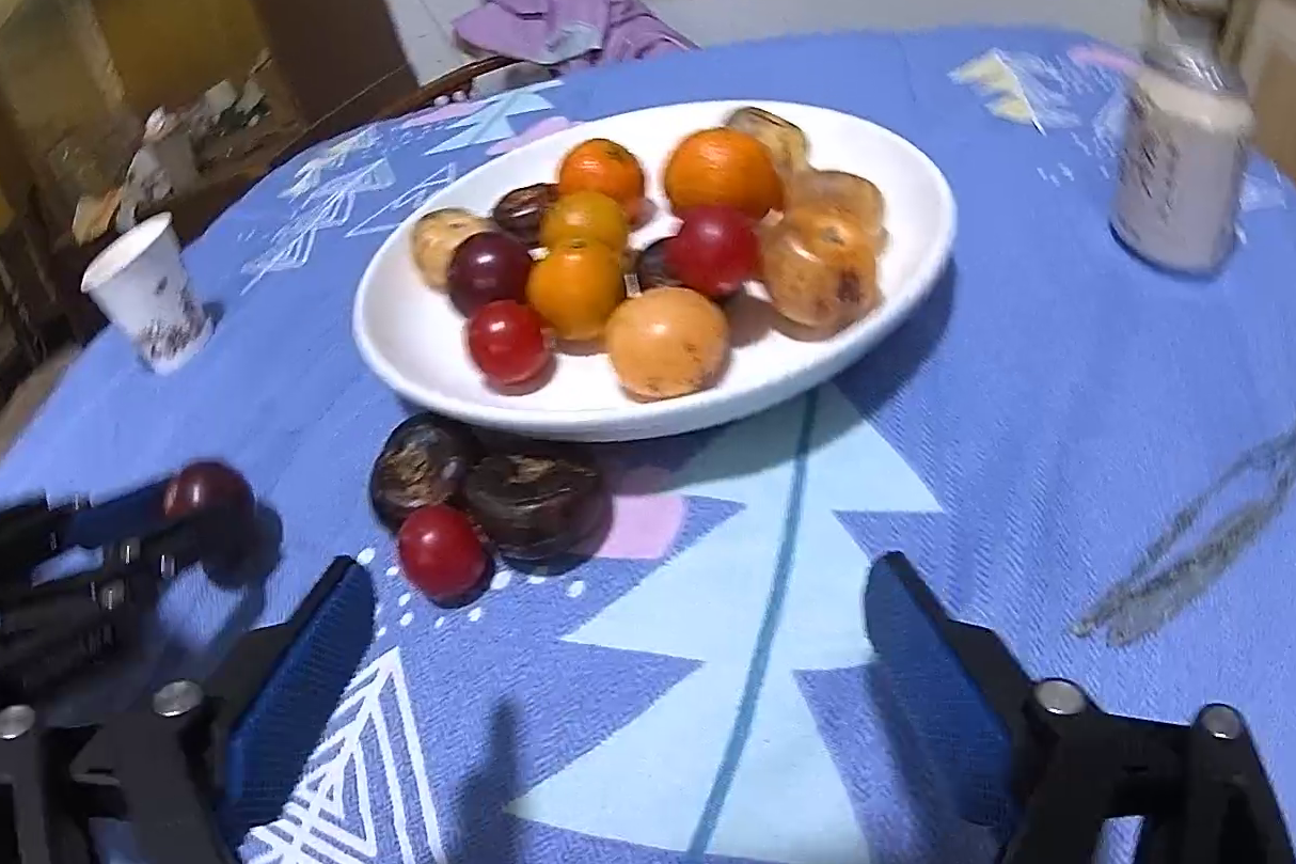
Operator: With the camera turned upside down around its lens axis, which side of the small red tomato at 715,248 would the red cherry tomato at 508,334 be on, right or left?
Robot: right
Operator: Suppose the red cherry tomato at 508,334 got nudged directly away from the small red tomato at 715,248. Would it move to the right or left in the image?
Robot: left
